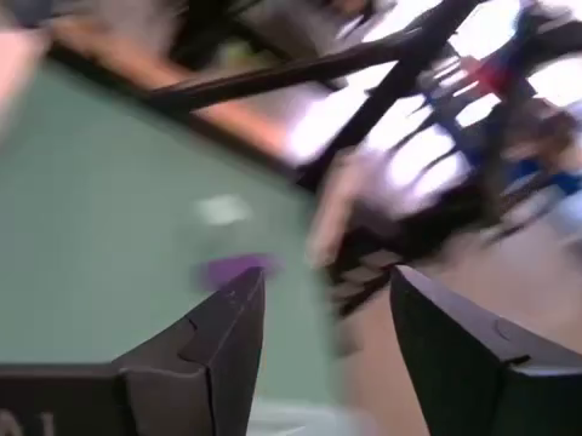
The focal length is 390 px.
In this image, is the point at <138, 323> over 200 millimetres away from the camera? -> Yes.
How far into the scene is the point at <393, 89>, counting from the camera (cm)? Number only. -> 44.6
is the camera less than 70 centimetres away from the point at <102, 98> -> Yes.
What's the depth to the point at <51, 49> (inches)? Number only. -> 16.1
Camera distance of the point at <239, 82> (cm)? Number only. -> 45.5
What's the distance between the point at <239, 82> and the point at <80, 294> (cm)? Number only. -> 29.6
